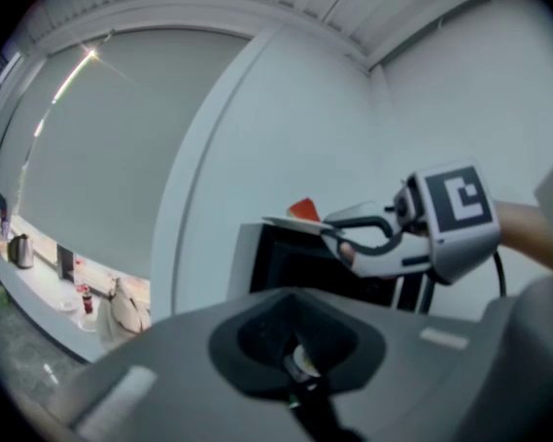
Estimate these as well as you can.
Is it the spot at (330, 228) or the spot at (197, 196) that's closer to the camera?
[a] the spot at (330, 228)
[b] the spot at (197, 196)
a
Is it the spot at (406, 135) or the spot at (206, 235) that's closer to the camera?
[a] the spot at (206, 235)
[b] the spot at (406, 135)
a
Is it the spot at (373, 103) or the spot at (278, 111) that's closer to the camera?
[a] the spot at (278, 111)
[b] the spot at (373, 103)
a
Please report the distance between the lens and the spot at (222, 149).
[a] 233.7 cm
[b] 53.6 cm
[c] 143.1 cm
[d] 87.6 cm
b
Kindly provide the distance between the spot at (406, 135) and the spot at (278, 111).
[a] 140.9 cm
[b] 42.8 cm
[c] 255.8 cm
[d] 77.6 cm
d
